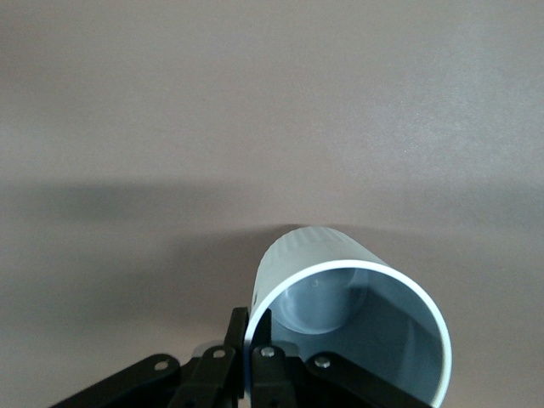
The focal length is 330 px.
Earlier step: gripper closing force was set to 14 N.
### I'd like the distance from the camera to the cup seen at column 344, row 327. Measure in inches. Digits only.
8.4

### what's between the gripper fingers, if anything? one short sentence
The wall of a white cup is between the black gripper fingers.

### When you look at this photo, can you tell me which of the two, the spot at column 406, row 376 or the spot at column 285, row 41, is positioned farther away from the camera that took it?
spot at column 285, row 41

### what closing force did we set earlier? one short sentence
The closing force was set to 14 N.

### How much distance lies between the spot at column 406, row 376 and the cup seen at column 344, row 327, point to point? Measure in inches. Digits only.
2.7

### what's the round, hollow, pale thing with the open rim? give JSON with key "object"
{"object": "cup"}

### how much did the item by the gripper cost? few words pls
Can't tell from the photo.

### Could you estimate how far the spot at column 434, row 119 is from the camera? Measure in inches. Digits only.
8.7

